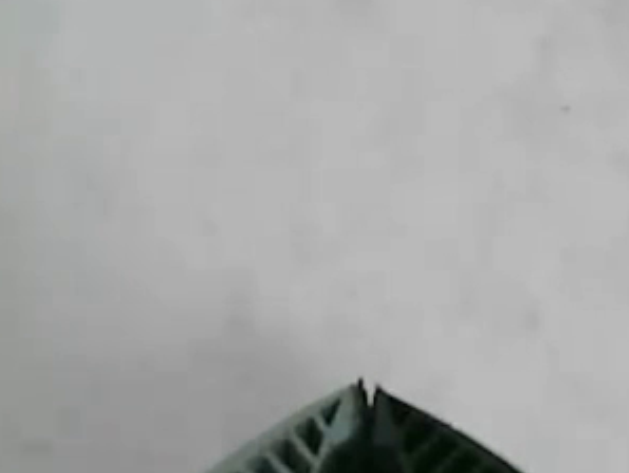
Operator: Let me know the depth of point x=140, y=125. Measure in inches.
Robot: I'd estimate 6 in.
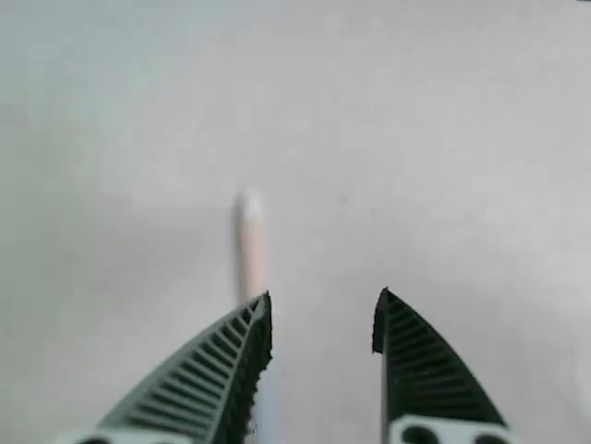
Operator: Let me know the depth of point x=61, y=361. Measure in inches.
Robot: I'd estimate 8 in.
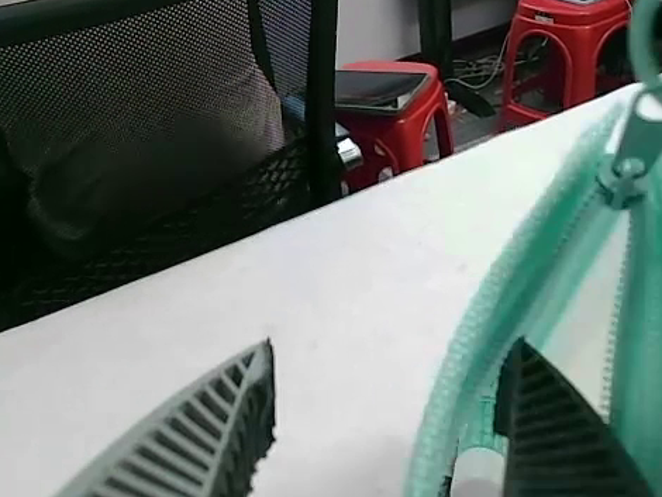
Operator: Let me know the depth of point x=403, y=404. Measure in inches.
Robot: I'd estimate 13 in.
